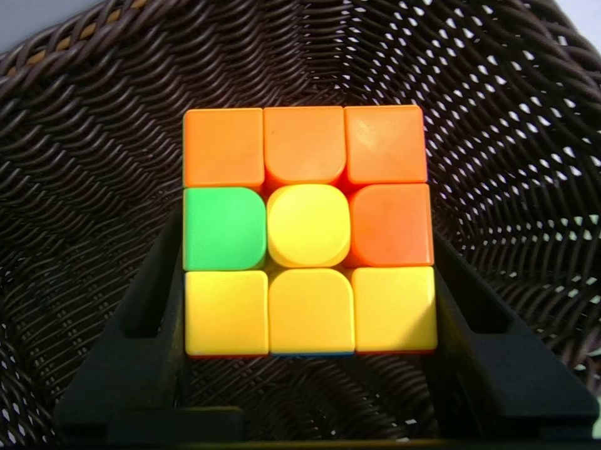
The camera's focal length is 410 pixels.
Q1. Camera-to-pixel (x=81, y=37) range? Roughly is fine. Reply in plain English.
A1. Along the camera's viewing axis, pixel (x=81, y=37) is 138 mm out.

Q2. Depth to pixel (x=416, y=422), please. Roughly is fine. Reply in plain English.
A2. The estimated depth of pixel (x=416, y=422) from the camera is 146 mm.

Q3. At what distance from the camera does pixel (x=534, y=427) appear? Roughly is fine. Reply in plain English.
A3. The camera sees pixel (x=534, y=427) at a depth of 74 mm.

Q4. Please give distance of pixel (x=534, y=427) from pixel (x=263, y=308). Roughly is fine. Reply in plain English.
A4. The distance separating pixel (x=534, y=427) and pixel (x=263, y=308) is roughly 57 mm.

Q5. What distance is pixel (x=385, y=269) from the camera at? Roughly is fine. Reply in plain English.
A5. Pixel (x=385, y=269) sits 100 mm from the camera.

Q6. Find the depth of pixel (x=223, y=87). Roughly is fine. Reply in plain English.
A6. From the viewpoint of this photo, pixel (x=223, y=87) is 200 mm away.

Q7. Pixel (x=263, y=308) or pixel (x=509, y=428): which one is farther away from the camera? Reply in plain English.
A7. Comparing how far pixel (x=263, y=308) and pixel (x=509, y=428) are from the camera, the farther is pixel (x=263, y=308).

